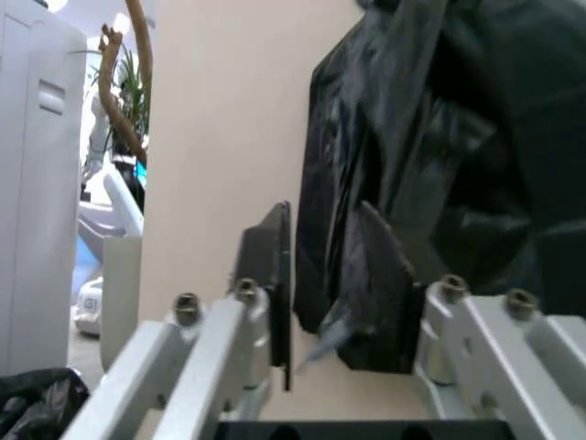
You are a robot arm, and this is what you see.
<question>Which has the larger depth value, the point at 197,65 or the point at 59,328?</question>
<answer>the point at 59,328</answer>
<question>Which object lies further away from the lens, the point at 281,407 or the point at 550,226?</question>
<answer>the point at 281,407</answer>
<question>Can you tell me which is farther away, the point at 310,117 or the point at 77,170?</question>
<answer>the point at 77,170</answer>
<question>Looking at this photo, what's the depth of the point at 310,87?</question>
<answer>approximately 43.8 cm</answer>
